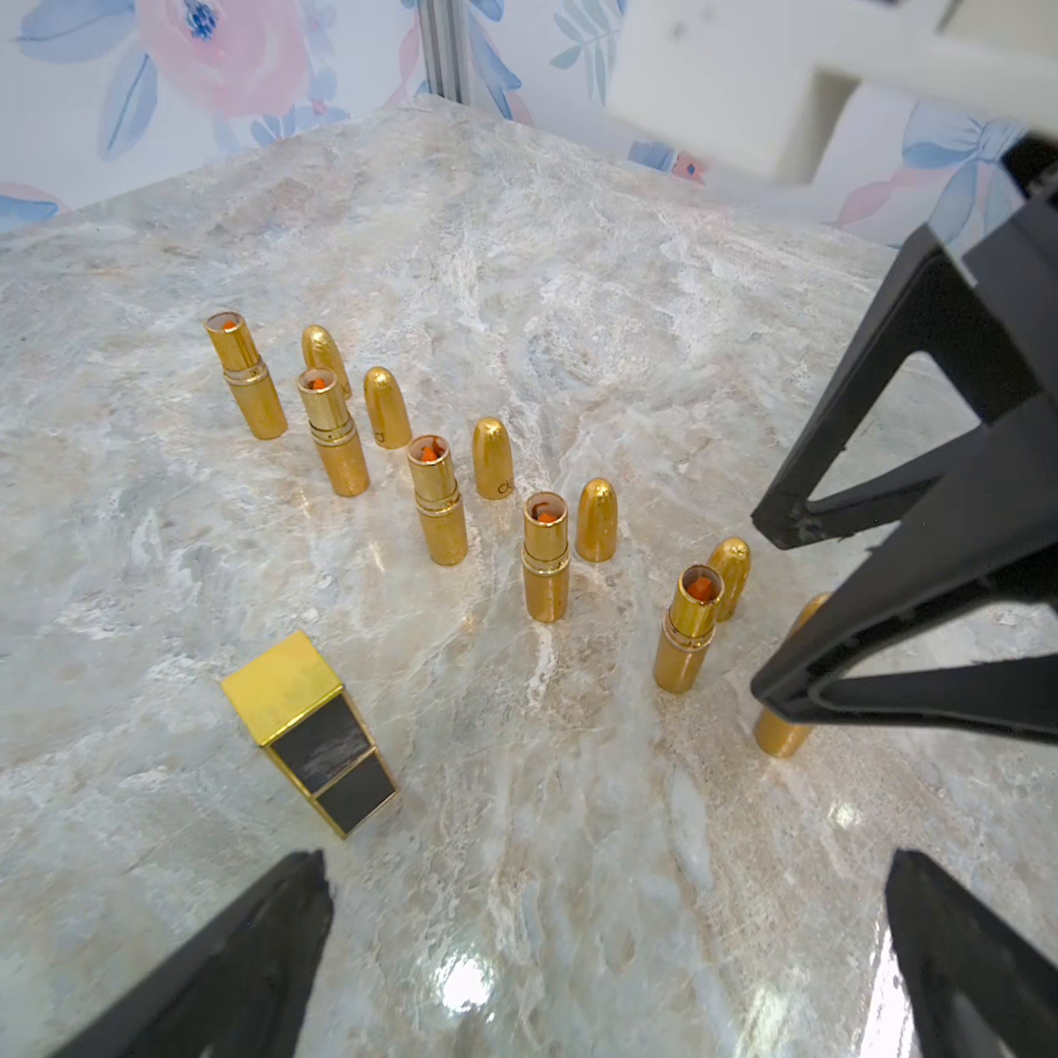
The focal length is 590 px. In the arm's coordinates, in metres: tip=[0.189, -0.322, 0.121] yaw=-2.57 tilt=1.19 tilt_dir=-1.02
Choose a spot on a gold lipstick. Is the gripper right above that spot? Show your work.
Gold lipstick: at (229, 332)
Spot straight below the gripper: (590, 979)
Gap right in the picture ≈ -0.173 m
Gap up in the picture ≈ 0.226 m
Picture right, in the arm's axes = (cos(yaw), sin(yaw)) = (cos(-2.57), sin(-2.57)) = (-0.841, -0.541)
Picture up, in the arm's axes = (-sin(yaw), cos(yaw)) = (0.541, -0.841)
Move = gap right * picture right + gap up * picture up = -0.173 * (-0.841, -0.541) + 0.226 * (0.541, -0.841) = (0.268, -0.096) m
Target = tip + move = (0.189, -0.322) + (0.268, -0.096) = (0.457, -0.418) m
Distance to move = sqrt(0.268^2 + (-0.096)^2) = 0.285 m
Lined up (within 0.02 m)? 0.285 >= 0.02, so no
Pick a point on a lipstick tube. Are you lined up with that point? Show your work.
Lipstick tube: at (429, 453)
Spot straight below the gripper: (590, 979)
Gap right in the picture ≈ -0.069 m
Gap up in the picture ≈ 0.156 m
Picture right, in the arm's axes = (cos(yaw), sin(yaw)) = (cos(-2.57), sin(-2.57)) = (-0.841, -0.541)
Picture up, in the arm's axes = (-sin(yaw), cos(yaw)) = (0.541, -0.841)
Move = gap right * picture right + gap up * picture up = -0.069 * (-0.841, -0.541) + 0.156 * (0.541, -0.841) = (0.142, -0.094) m
Target = tip + move = (0.189, -0.322) + (0.142, -0.094) = (0.331, -0.416) m
Distance to move = sqrt(0.142^2 + (-0.094)^2) = 0.170 m
Lined up (within 0.02 m)? 0.170 >= 0.02, so no
